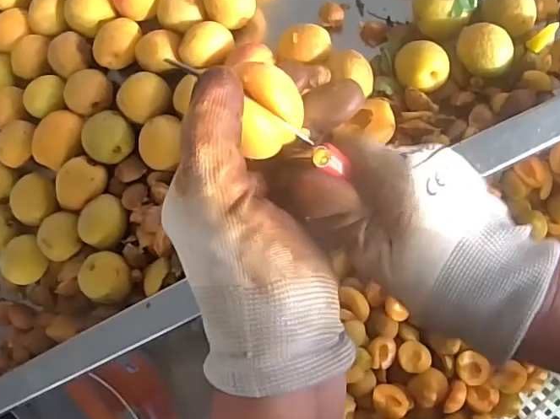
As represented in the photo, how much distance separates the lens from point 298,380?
20.1 cm

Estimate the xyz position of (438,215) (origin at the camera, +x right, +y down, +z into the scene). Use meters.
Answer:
(0.070, 0.002, 0.223)

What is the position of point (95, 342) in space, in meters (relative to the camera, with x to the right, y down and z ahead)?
(-0.132, 0.091, 0.343)

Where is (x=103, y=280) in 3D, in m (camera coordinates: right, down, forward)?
(-0.129, 0.050, 0.361)

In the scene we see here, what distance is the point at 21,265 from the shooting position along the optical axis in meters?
0.38

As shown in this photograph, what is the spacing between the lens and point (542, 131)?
0.30 meters

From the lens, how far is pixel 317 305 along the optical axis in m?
0.22

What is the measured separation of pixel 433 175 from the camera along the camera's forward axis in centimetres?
22.7

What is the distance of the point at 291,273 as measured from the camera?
0.695ft

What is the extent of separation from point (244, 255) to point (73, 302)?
9.76 inches

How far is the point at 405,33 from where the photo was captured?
1.191 feet

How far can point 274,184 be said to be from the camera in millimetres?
253

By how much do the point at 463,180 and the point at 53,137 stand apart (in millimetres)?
309

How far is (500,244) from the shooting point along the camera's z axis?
22.6cm
